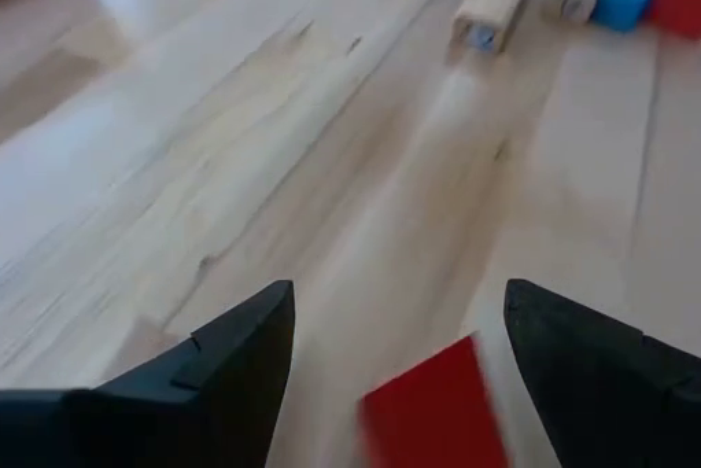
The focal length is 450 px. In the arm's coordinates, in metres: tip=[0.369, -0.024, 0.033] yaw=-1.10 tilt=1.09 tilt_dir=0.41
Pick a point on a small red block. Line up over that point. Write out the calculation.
Small red block: at (436, 406)
Where the gripper would land: (383, 351)
Error right in the picture ≈ 0.012 m
Error up in the picture ≈ -0.018 m
Picture right, in the arm's axes = (cos(yaw), sin(yaw)) = (cos(-1.10), sin(-1.10)) = (0.454, -0.891)
Picture up, in the arm's axes = (-sin(yaw), cos(yaw)) = (0.891, 0.454)
Move = error right × picture right + error up × picture up = 0.012 × (0.454, -0.891) + (-0.018) × (0.891, 0.454) = (-0.011, -0.019) m
Target = tip + move = (0.369, -0.024) + (-0.011, -0.019) = (0.358, -0.043) m
Distance to move = √((-0.011)² + (-0.019)²) = 0.022 m
Lined up before the move (within 0.02 m)? 0.022 ≥ 0.02, so no
